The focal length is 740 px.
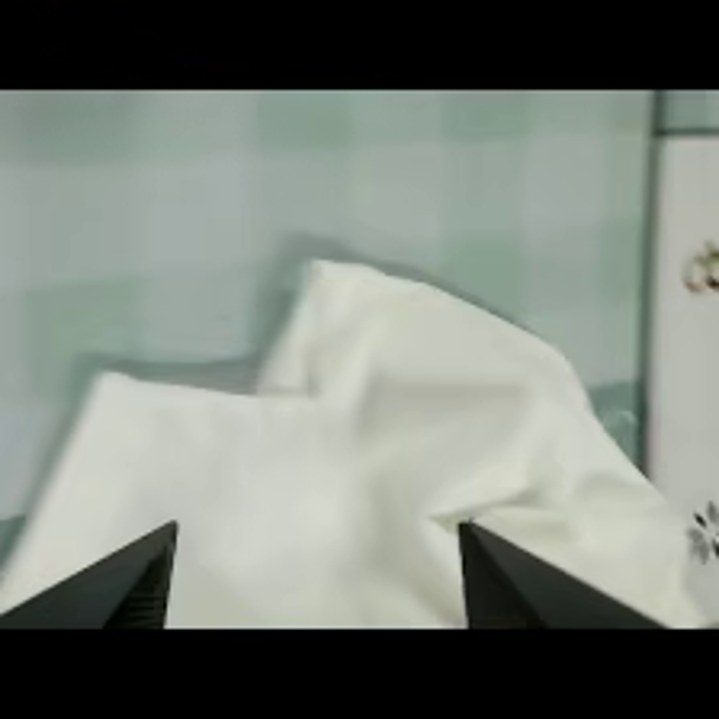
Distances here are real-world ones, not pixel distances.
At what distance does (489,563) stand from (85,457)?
6.52 inches

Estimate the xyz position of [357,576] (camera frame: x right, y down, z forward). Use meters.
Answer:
(0.020, 0.079, 0.328)

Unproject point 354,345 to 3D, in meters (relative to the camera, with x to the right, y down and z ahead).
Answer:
(0.018, -0.023, 0.311)

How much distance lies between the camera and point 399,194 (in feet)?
1.02

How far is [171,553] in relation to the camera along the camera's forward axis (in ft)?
0.61

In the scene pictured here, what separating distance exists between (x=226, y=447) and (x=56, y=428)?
6.5cm

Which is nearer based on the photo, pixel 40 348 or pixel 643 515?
pixel 40 348

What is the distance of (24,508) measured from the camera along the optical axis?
0.27 meters

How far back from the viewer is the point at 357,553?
32.6cm

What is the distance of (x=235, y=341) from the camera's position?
11.58 inches

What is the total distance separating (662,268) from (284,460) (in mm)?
214

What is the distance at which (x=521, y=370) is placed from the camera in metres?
0.34

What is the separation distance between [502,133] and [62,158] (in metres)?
0.19

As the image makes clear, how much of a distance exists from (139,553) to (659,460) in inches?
12.15

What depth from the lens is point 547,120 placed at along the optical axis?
33.3 centimetres

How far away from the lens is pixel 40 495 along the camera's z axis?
274 millimetres

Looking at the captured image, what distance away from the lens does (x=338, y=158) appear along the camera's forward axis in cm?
29.9

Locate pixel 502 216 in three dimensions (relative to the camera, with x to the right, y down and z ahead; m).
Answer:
(0.086, -0.082, 0.332)

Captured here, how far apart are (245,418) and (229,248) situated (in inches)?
2.67
